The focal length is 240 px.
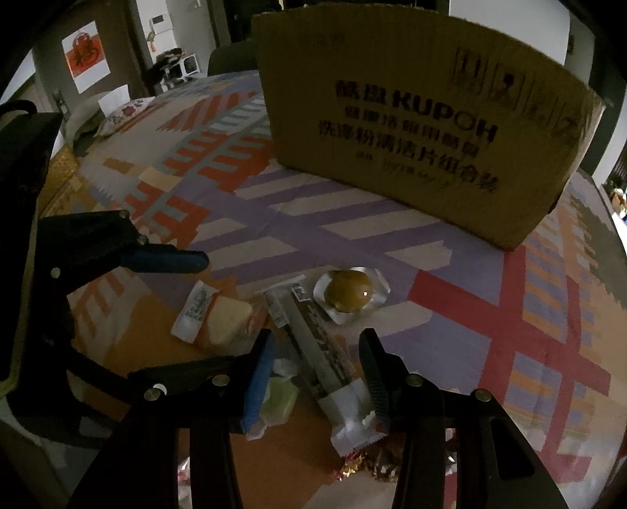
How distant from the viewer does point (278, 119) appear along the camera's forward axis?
0.167 metres

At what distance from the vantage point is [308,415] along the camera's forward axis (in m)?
0.114

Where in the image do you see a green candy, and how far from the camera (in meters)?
(278, 399), 0.112 meters

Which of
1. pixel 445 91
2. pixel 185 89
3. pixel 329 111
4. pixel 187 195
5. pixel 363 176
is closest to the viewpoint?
pixel 445 91

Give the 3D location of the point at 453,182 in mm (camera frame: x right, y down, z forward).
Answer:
(92, -59, 137)

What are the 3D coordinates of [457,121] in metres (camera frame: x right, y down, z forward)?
(0.080, -0.085, 0.101)

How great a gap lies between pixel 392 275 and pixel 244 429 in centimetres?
12.5

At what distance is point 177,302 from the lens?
0.506 feet

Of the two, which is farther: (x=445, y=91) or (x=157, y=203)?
(x=157, y=203)

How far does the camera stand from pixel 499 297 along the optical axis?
137 millimetres

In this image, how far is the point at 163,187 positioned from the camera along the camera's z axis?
0.756ft

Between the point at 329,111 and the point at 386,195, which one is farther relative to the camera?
the point at 386,195

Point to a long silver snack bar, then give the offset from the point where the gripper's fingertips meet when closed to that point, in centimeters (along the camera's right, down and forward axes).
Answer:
(321, 352), offset (0.1, 0.5, -1.2)

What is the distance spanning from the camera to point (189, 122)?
0.336 metres

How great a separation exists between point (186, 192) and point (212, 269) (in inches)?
4.45

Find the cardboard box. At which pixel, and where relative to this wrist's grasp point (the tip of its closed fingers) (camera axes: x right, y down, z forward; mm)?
(411, 117), offset (56, -128, -13)

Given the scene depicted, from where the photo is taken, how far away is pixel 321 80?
122 mm

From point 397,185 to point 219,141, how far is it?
23.9 centimetres

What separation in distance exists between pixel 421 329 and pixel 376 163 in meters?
0.120

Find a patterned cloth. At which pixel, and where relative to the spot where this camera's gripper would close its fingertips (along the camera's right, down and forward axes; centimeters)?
[509,313], offset (13.6, -0.5, 0.1)

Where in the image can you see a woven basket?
(58, 172)

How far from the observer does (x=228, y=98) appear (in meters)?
0.381
